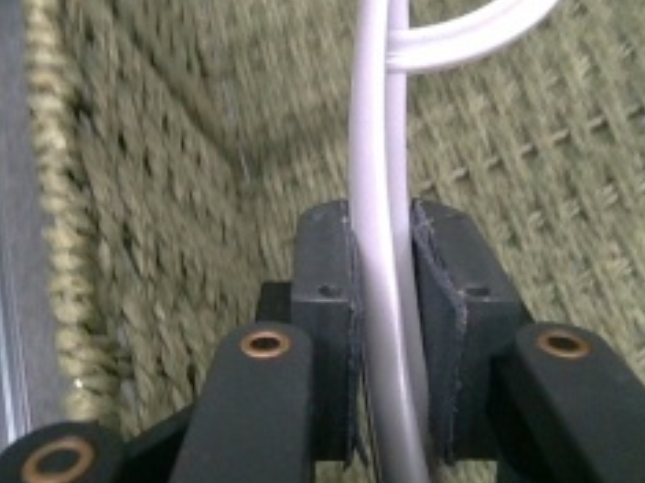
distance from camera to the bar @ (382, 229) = 3.7 in.
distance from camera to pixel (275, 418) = 2.4 in.
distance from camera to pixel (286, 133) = 8.7 in.
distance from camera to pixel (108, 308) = 3.8 in.
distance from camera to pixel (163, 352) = 4.4 in.
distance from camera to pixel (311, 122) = 8.7 in.
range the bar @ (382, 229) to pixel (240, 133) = 5.6 in.
